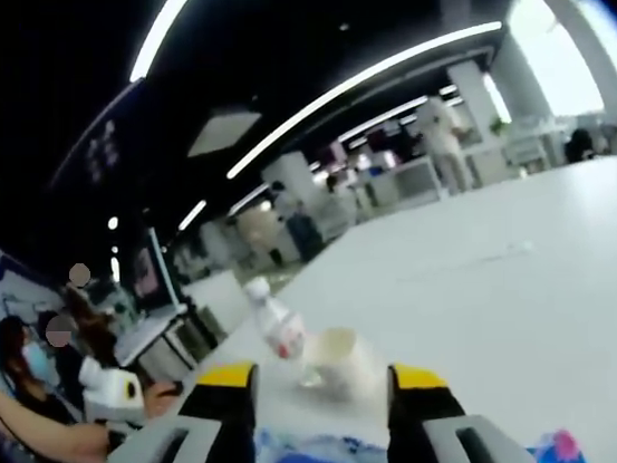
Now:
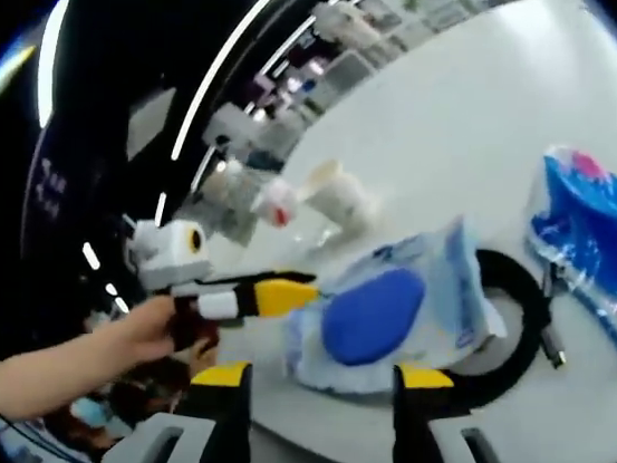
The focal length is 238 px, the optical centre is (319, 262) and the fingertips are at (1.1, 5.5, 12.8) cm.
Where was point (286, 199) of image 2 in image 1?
[294, 341]
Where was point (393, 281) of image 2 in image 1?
out of view
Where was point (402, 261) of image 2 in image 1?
out of view
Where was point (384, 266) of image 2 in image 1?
[346, 456]
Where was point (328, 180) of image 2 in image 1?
[338, 361]
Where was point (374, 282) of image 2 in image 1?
out of view
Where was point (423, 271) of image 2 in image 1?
out of view
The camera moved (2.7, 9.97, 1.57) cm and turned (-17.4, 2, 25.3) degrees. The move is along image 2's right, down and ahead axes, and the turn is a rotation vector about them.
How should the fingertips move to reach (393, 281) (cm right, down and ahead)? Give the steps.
In image 1: out of view, so can't triangulate
Estimated depth ≈ 17.8 cm
Right of the camera ≈ 5.8 cm
Down from the camera ≈ 1.5 cm
Offset = (right, down, depth) - fingertips = (5.8, 1.5, 17.8) - (1.1, 5.5, 12.8) = (4.7, -4.0, 5.0) cm
Between the fingers? no
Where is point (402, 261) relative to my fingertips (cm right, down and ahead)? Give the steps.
In image 1: out of view, so can't triangulate
Estimated depth ≈ 18.7 cm
Right of the camera ≈ 6.8 cm
Down from the camera ≈ -0.1 cm
Offset = (right, down, depth) - fingertips = (6.8, -0.1, 18.7) - (1.1, 5.5, 12.8) = (5.7, -5.6, 5.9) cm
Between the fingers? no
